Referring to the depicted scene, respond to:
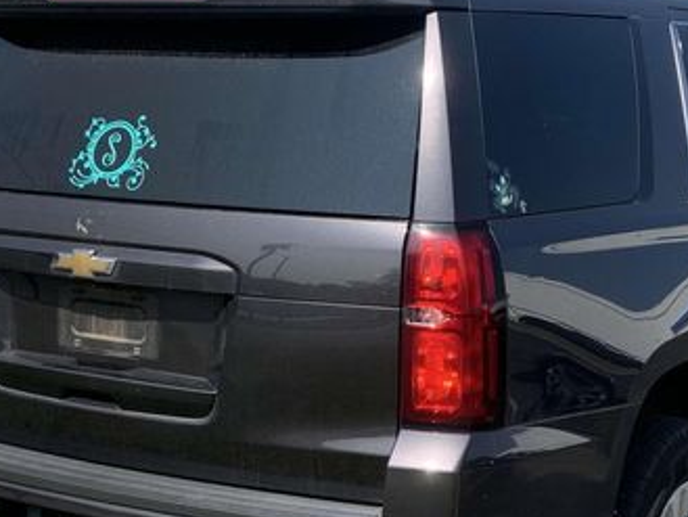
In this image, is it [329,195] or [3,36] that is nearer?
[329,195]

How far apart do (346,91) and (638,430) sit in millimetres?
1187

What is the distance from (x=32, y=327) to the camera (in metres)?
3.69

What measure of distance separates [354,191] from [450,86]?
0.31 meters

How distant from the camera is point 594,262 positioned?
3.56m

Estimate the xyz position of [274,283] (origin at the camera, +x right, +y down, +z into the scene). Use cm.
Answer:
(-15, 6, 330)

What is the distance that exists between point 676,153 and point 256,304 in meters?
1.38

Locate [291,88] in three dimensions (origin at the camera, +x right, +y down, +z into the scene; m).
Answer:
(-0.12, -0.39, 3.44)

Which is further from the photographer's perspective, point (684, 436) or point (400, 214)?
point (684, 436)

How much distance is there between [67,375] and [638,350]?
1389 millimetres

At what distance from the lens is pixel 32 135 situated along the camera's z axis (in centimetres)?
383

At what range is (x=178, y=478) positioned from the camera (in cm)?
348

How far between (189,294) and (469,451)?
2.48 ft

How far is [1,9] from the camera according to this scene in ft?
12.9

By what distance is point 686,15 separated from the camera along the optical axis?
438 cm

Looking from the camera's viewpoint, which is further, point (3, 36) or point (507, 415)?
point (3, 36)

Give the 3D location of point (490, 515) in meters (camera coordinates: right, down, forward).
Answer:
(0.32, 0.56, 3.19)

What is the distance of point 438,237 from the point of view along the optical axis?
3187mm

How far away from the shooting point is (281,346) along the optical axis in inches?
130

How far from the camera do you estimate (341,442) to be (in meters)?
3.25

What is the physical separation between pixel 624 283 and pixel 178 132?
1140mm
